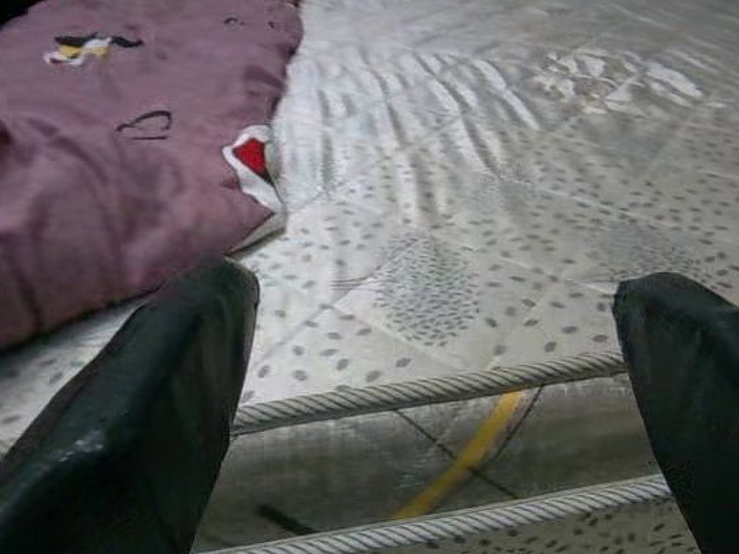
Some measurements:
Prompt: From the viewpoint of this shot, is the spot at column 389, row 315 under 0.61 m away? Reply YES or NO.
Response: YES.

Prompt: Check whether the distance from the camera to the spot at column 4, row 138 exceeds 0.2 m. Reply YES or NO.
Response: YES.

Prompt: How far does the spot at column 128, row 98 lie from the point of view of this shot (meters)? Number only.
Response: 0.551

Prompt: Tell me how far into the scene the spot at column 592, row 480 sits, measured from the camera. Give it in meters. Number only.
Response: 0.288

